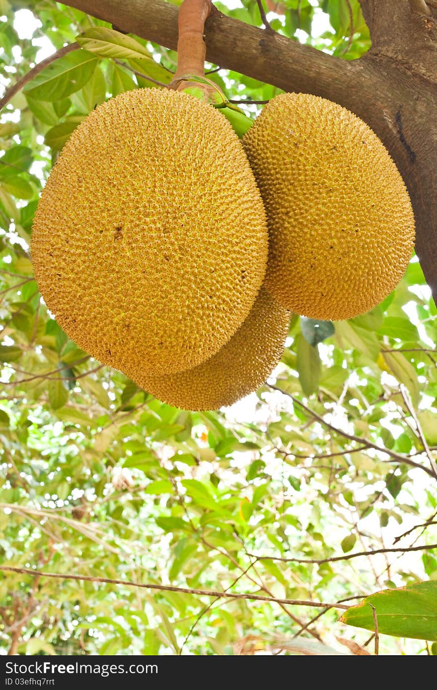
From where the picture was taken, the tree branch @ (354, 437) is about 1684mm away.
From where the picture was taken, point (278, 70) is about 1215mm away.
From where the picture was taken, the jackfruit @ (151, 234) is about 1029mm away.
